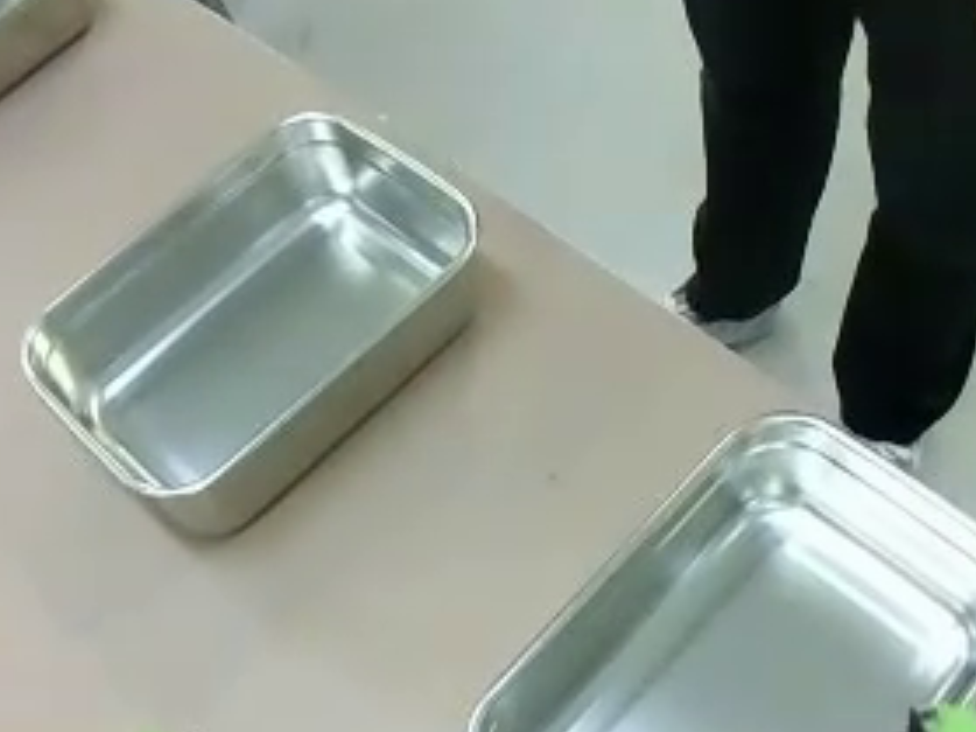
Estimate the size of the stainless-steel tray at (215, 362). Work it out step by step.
Physical span ≈ 19.0 cm
Edge pixels: (101, 458), (422, 166)
Span in the image = √((422 − 101)² + (458 − 166)²) = 434 px
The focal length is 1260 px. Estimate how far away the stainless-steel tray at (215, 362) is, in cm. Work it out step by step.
Distance = focal length × physical span ÷ span in the image = 1260 × 19.0 ÷ 434 = 55.2 cm
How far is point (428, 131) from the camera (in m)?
1.880
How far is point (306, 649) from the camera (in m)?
0.488
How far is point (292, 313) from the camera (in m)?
0.575
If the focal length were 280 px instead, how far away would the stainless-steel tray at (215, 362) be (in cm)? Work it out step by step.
Distance = focal length × physical span ÷ span in the image = 280 × 19.0 ÷ 434 = 12.3 cm
